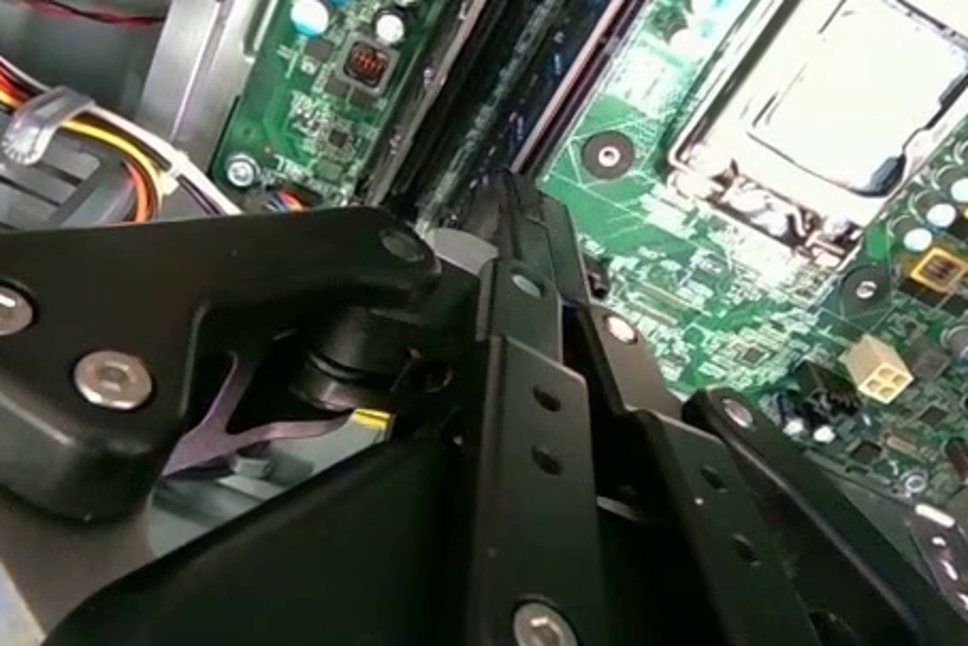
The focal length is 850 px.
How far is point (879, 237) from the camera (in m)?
0.20
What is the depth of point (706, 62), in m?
0.18
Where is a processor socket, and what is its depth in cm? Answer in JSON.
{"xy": [868, 45], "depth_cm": 17.3}
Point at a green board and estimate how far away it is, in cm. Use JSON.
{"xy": [730, 305], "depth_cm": 21.4}
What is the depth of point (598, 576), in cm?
7.1
